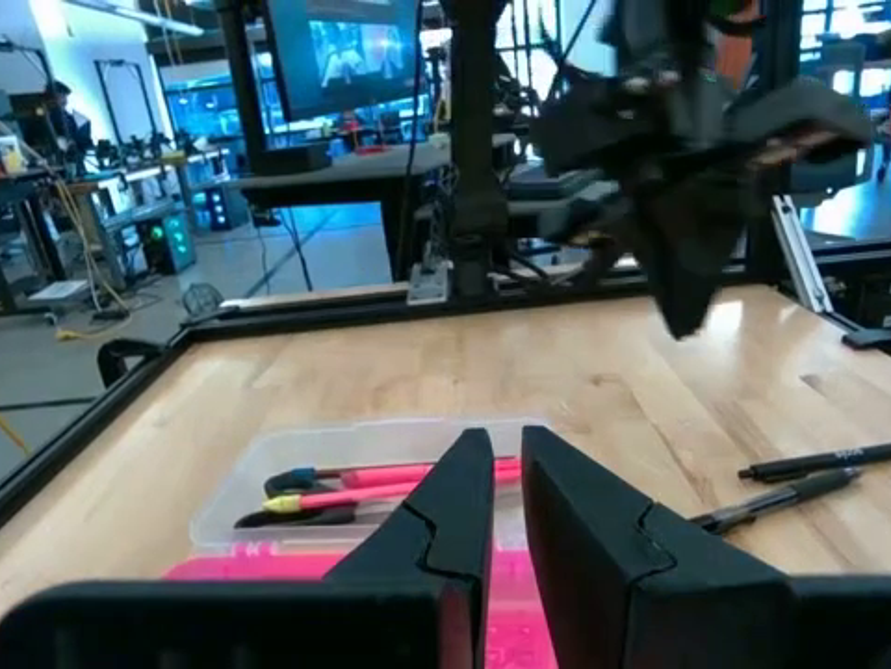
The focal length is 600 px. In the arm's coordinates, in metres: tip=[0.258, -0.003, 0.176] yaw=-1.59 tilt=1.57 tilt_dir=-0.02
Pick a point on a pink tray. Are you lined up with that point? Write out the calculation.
Pink tray: pixel (516, 629)
Going straight down, the gripper lands: below the image
Error right in the image ≈ 0.005 m
Error up in the image ≈ 0.134 m
Image right, in the arm's axes = (cos(yaw), sin(yaw)) = (cos(-1.59), sin(-1.59)) = (-0.019, -1.000)
Image up, in the arm's axes = (-sin(yaw), cos(yaw)) = (1.000, -0.019)
Move = error right × image right + error up × image up = 0.005 × (-0.019, -1.000) + 0.134 × (1.000, -0.019) = (0.134, -0.008) m
Goal = tip + move = (0.258, -0.003) + (0.134, -0.008) = (0.392, -0.011) m
Distance to move = √(0.134² + (-0.008)²) = 0.134 m
Lined up (within 0.02 m)? 0.134 ≥ 0.02, so no
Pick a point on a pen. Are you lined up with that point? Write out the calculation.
Pen: pixel (821, 484)
Going straight down, the gripper lands: below the image
Error right in the image ≈ 0.205 m
Error up in the image ≈ 0.222 m
Image right, in the arm's axes = (cos(yaw), sin(yaw)) = (cos(-1.59), sin(-1.59)) = (-0.019, -1.000)
Image up, in the arm's axes = (-sin(yaw), cos(yaw)) = (1.000, -0.019)
Move = error right × image right + error up × image up = 0.205 × (-0.019, -1.000) + 0.222 × (1.000, -0.019) = (0.218, -0.209) m
Goal = tip + move = (0.258, -0.003) + (0.218, -0.209) = (0.476, -0.212) m
Distance to move = √(0.218² + (-0.209)²) = 0.302 m
Lined up (within 0.02 m)? 0.302 ≥ 0.02, so no
